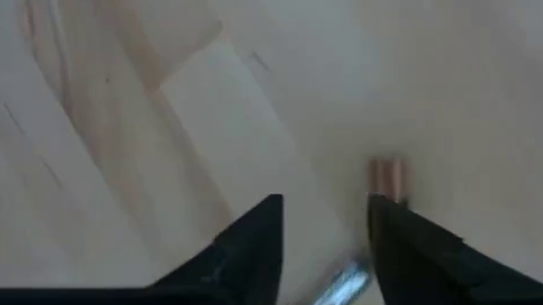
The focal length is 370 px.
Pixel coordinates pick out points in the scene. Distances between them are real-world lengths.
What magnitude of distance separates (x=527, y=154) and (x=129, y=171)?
0.554 feet

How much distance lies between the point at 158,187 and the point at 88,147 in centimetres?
4.3

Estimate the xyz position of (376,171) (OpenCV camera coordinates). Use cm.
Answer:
(4.2, 0.8, 14.5)

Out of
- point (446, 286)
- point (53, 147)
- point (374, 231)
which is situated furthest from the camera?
point (53, 147)

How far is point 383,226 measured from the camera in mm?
90

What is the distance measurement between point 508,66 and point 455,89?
1.9cm

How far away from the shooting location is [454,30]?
131mm

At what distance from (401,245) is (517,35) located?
97 mm

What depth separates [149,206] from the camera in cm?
17.9

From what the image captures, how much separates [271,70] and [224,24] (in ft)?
0.096

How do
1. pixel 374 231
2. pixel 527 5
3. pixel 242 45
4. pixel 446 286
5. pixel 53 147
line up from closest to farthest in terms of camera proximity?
pixel 446 286 < pixel 374 231 < pixel 527 5 < pixel 242 45 < pixel 53 147

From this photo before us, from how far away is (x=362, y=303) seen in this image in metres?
0.152

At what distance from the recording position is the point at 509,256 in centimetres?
13.3

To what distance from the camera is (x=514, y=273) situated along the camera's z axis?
60 mm

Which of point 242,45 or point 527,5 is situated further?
point 242,45

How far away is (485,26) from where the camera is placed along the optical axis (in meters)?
0.128

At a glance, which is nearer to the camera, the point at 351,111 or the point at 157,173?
the point at 351,111

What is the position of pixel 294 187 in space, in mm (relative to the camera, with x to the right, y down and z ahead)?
(10, 15, 156)

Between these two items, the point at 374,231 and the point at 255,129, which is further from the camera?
the point at 255,129

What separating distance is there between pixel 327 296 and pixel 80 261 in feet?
0.419

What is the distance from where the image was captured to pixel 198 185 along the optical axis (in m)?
0.170

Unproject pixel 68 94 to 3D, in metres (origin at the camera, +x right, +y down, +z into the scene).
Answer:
(-0.101, -0.029, 0.188)

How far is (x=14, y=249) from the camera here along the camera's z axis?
0.209m
